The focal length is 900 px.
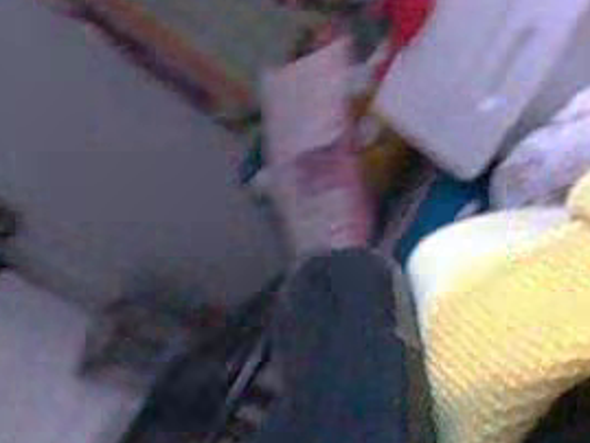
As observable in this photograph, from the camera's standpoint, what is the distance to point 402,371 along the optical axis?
6.5cm

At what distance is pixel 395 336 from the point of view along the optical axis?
0.069 m

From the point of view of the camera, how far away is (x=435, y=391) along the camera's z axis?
2.64 inches

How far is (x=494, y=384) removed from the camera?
6.4 centimetres

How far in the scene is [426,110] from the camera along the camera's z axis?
1136 millimetres

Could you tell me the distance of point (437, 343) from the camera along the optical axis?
2.77 inches

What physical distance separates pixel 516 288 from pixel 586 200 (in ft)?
0.045

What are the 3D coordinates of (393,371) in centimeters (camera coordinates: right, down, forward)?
(0.7, 1.1, 6.5)

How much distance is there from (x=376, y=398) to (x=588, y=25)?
997 millimetres

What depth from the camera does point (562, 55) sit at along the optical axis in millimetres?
1002

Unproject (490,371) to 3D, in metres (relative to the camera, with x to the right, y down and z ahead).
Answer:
(0.015, 0.011, 0.065)

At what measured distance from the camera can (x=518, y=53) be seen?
1.035m

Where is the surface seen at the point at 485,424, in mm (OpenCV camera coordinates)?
(14, 15, 63)

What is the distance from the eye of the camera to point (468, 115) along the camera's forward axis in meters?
1.102

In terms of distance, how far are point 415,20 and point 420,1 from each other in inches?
1.03
